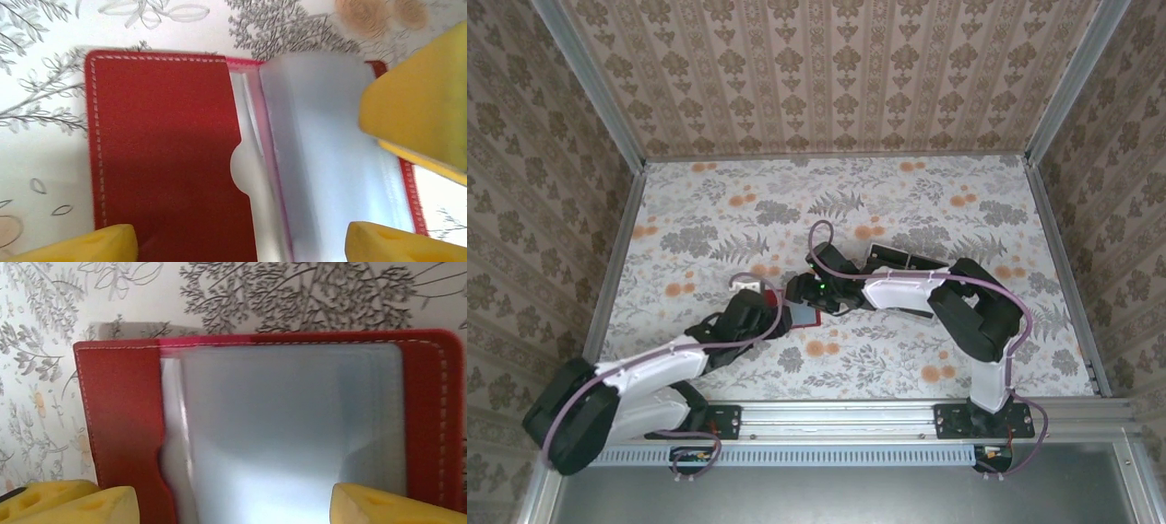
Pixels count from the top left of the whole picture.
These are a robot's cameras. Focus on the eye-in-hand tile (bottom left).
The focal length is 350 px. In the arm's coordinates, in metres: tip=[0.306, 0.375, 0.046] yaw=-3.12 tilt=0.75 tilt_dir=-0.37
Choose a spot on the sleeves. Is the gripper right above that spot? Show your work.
Sleeves: pixel (291, 422)
Spot straight below the gripper: (283, 469)
Offset right in the image ≈ 0.003 m
Offset up in the image ≈ 0.016 m
Image right, in the arm's axes = (cos(yaw), sin(yaw)) = (cos(-3.12), sin(-3.12)) = (-1.000, -0.022)
Image up, in the arm's axes = (-sin(yaw), cos(yaw)) = (0.022, -1.000)
Move = offset right × image right + offset up × image up = 0.003 × (-1.000, -0.022) + 0.016 × (0.022, -1.000) = (-0.003, -0.016) m
New position = tip + move = (0.306, 0.375) + (-0.003, -0.016) = (0.303, 0.359) m
Distance to move = √((-0.003)² + (-0.016)²) = 0.016 m
Lined up (within 0.02 m)? 0.016 < 0.02, so yes
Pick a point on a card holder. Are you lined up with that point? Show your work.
Card holder: pixel (124, 422)
Spot straight below the gripper: (283, 469)
Offset right in the image ≈ -0.078 m
Offset up in the image ≈ 0.001 m
Image right, in the arm's axes = (cos(yaw), sin(yaw)) = (cos(-3.12), sin(-3.12)) = (-1.000, -0.022)
Image up, in the arm's axes = (-sin(yaw), cos(yaw)) = (0.022, -1.000)
Move = offset right × image right + offset up × image up = -0.078 × (-1.000, -0.022) + 0.001 × (0.022, -1.000) = (0.078, 0.001) m
New position = tip + move = (0.306, 0.375) + (0.078, 0.001) = (0.384, 0.376) m
Distance to move = √(0.078² + 0.001²) = 0.078 m
Lined up (within 0.02 m)? 0.078 ≥ 0.02, so no
